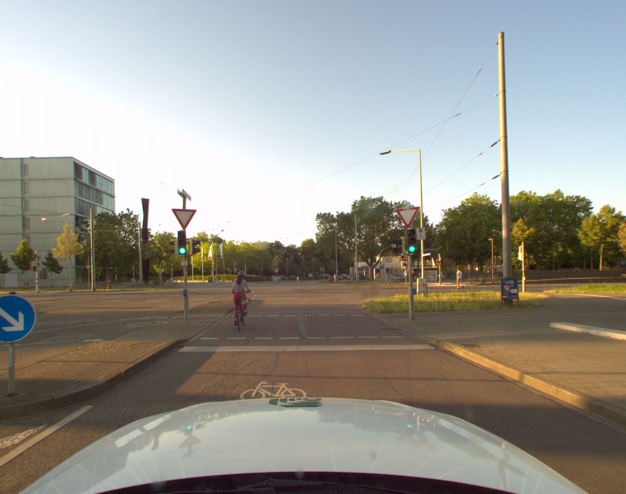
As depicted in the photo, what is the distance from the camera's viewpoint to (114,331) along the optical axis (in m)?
9.16

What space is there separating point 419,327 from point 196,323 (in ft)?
23.5

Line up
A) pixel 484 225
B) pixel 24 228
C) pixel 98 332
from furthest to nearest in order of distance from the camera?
pixel 24 228, pixel 484 225, pixel 98 332

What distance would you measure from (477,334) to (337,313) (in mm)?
6068

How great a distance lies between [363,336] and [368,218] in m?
55.6

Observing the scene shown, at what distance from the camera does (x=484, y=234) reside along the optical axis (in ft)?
186

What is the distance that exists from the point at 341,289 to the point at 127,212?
5822 centimetres

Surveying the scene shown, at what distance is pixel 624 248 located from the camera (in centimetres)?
839

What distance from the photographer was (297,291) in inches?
1101

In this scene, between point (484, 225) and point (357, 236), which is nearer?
point (484, 225)

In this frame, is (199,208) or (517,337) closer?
(517,337)

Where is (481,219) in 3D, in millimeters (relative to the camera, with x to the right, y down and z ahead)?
(28767, -4458, 58714)

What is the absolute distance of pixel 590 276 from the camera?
34882 millimetres

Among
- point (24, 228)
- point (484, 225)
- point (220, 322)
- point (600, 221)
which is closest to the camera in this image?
point (220, 322)

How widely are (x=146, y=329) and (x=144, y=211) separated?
6546 cm

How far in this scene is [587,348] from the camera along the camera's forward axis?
20.2 feet

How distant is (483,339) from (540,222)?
62.2m

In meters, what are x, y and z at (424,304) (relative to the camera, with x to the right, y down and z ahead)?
(5.12, 2.68, 15.37)

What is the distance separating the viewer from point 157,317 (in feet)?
40.5

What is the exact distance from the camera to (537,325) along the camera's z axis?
29.4ft

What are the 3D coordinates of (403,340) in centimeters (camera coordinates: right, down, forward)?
(216, 227, 791)

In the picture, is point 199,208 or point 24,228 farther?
point 24,228

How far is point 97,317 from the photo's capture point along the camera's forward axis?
1319 cm
